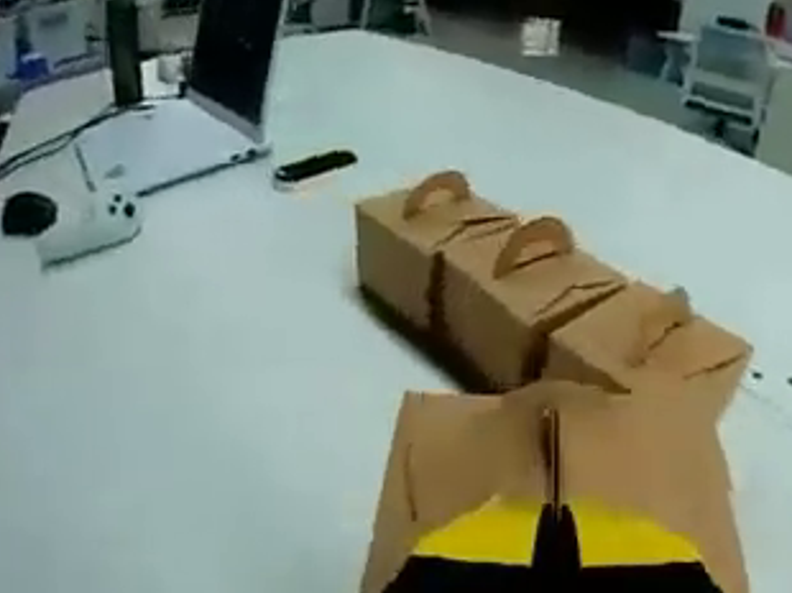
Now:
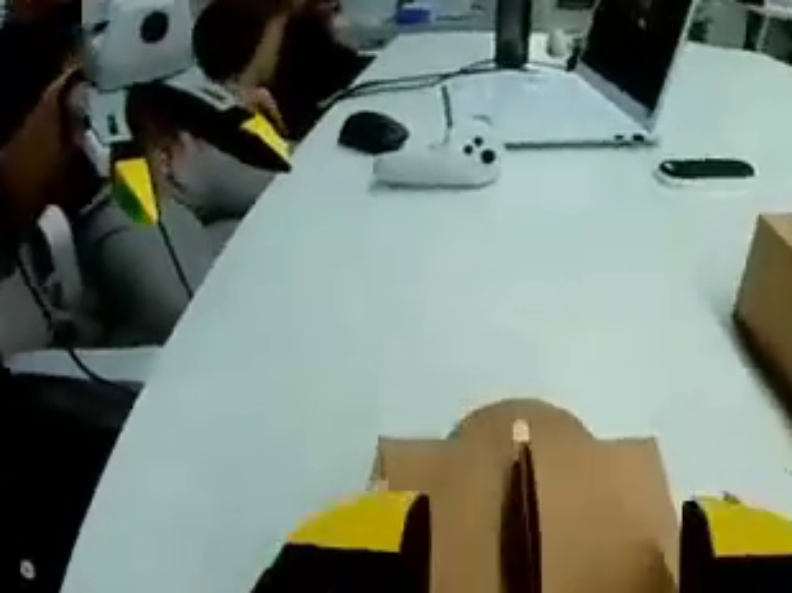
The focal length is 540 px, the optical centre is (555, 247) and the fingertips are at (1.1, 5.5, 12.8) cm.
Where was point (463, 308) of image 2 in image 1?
[151, 354]
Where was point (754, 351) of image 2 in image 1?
[384, 311]
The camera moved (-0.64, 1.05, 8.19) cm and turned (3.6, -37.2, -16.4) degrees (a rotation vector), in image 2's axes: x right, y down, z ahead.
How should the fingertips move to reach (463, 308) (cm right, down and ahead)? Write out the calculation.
Same point in image 1: (151, 354)
Lens distortion: too large to triangulate
Depth by eye: about 36.9 cm
Right of the camera = (x - centre x) * depth / focal length = (463 - 555) * 36.9 / 540 = -6.3 cm
Down from the camera = (y - centre y) * depth / focal length = (308 - 247) * 36.9 / 540 = 4.2 cm
From the fingertips = (right, down, depth) - fingertips = (-6.3, 4.2, 36.9) - (1.1, 5.5, 12.8) = (-7.4, -1.3, 24.1) cm
Would closing now pinch that exact spot? no
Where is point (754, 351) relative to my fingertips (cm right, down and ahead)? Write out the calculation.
Same point in image 1: (384, 311)
Lens distortion: too large to triangulate
Depth by eye: about 34.4 cm
Right of the camera: about 13.5 cm
Down from the camera: about 7.0 cm
From the fingertips = (right, down, depth) - fingertips = (13.5, 7.0, 34.4) - (1.1, 5.5, 12.8) = (12.4, 1.5, 21.6) cm
Would closing now pinch that exact spot? no
